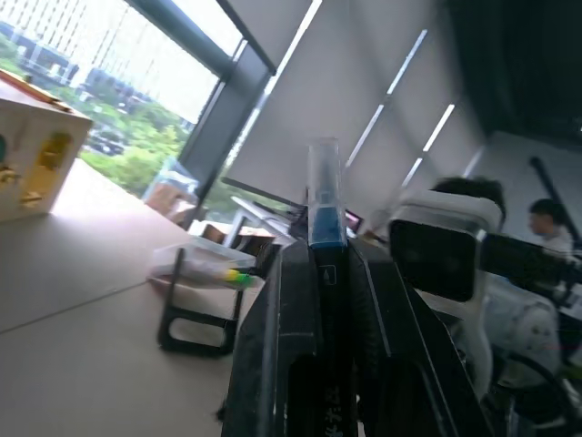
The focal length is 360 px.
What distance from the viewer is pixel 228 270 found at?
0.366 metres

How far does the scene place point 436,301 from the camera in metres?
0.172

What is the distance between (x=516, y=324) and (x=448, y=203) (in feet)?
0.423

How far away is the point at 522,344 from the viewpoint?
0.225m

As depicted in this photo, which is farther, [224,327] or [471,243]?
[224,327]

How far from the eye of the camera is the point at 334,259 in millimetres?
88

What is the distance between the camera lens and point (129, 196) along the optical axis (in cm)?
65.3

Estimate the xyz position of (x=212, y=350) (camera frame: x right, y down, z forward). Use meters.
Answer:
(-0.078, 0.123, 0.341)

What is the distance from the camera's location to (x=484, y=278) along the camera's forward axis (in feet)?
0.503

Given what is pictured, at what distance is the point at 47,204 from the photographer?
0.421 meters

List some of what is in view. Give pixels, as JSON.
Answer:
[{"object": "person", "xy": [546, 224]}]

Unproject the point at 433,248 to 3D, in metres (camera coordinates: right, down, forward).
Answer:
(0.061, 0.012, 0.156)

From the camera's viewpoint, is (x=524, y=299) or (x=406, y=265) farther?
(x=524, y=299)

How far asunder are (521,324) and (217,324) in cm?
26.4

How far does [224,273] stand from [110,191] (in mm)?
383

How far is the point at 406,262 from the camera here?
6.72 inches

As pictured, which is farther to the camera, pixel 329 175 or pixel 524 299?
pixel 524 299

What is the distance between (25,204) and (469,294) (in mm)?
438
